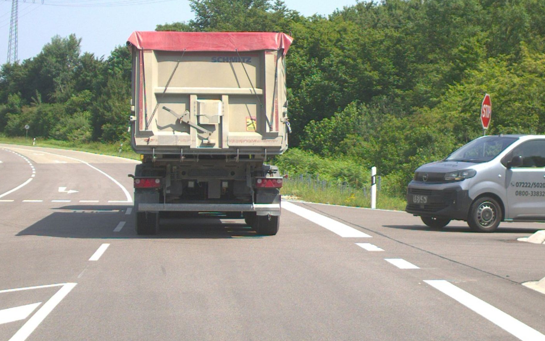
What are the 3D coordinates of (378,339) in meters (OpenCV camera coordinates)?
(0.84, 1.33, 10.66)

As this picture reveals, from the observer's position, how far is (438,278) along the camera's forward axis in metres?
15.4

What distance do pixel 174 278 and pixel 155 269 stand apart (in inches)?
44.7

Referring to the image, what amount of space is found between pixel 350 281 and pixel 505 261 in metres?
3.69

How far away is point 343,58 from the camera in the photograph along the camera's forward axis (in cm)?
7276

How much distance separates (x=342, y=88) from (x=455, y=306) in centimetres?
6156

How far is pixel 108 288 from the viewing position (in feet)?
47.0

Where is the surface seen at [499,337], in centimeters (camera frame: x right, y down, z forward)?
(181, 132, 1069)

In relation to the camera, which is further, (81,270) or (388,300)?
(81,270)

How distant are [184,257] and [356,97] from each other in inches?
2123

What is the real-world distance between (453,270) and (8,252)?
636 centimetres

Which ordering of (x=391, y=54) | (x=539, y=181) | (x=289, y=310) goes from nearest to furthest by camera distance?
1. (x=289, y=310)
2. (x=539, y=181)
3. (x=391, y=54)

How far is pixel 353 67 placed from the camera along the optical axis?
7712 centimetres

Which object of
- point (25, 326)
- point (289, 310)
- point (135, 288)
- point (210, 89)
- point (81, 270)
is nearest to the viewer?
point (25, 326)

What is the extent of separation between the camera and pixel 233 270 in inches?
642

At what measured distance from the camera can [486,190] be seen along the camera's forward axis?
24433mm

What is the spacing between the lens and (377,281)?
14.8 meters

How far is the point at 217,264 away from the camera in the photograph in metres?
17.2

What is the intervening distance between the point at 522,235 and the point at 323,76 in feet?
176

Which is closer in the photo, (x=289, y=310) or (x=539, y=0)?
(x=289, y=310)

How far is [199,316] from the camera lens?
11.7m

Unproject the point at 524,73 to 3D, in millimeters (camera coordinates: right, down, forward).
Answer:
(10006, -3840, 53352)

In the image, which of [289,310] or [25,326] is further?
[289,310]
